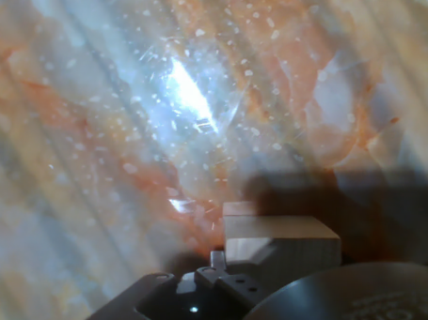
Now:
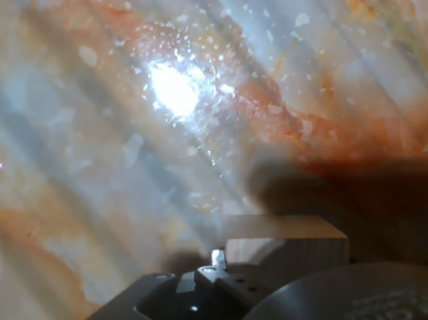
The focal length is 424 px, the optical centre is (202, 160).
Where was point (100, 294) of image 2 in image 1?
out of view
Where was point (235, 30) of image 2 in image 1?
[143, 115]
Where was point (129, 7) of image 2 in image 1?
[46, 83]
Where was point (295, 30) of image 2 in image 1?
[197, 122]
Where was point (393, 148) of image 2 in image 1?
hidden
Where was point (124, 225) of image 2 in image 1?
[20, 284]
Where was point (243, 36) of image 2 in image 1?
[149, 121]
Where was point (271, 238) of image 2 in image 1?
moved
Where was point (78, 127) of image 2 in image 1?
out of view
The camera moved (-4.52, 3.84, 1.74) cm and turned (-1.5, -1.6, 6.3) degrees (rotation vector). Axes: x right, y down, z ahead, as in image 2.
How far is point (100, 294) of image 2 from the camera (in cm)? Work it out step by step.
Match in image 1: out of view, so can't triangulate
Depth by eye: about 22.7 cm
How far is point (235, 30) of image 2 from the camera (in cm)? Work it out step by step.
Match in image 1: (143, 115)
Lens distortion: small
Corrected for the turn = (143, 115) rotated by (1.5, 1.6, -6.3) degrees = (150, 110)
Parallax in x = 150 - 235 = -85 px
Pixels from centre = 150 - 202 = -52 px
Depth = (focal length * move right - pixels from centre * move ahead) / parallax = (424 * (-4.52) - (-52) * 1.74) / (-85) = (-1916.48 - (-90.48)) / (-85) = -1826 / (-85) = 21.5 cm
